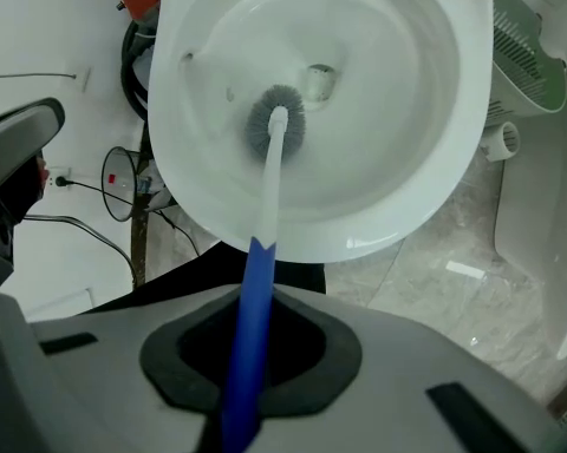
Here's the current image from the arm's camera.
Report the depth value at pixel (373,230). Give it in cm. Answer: Around 14 cm.
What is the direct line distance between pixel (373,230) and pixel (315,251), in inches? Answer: About 2 in.
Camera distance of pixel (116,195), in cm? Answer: 48 cm.
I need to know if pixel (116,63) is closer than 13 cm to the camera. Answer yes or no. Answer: No
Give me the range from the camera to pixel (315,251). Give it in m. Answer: 0.16 m, roughly.
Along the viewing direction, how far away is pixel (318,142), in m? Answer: It's about 0.26 m away.
